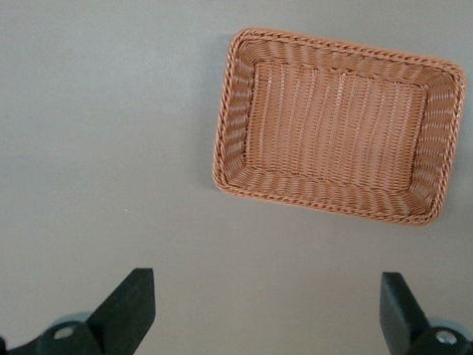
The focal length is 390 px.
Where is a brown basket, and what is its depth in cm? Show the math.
Location: (334, 125)
Endpoints: (220, 106), (454, 147)
Size in pixels = √((454 - 220)² + (147 - 106)²) = 238 px
Physical size ≈ 34.3 cm
Depth = focal length · physical size / size in pixels = 390 · 34.3 / 238 = 56.2 cm
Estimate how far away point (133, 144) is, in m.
0.628
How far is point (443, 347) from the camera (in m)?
0.101
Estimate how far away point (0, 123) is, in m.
0.629
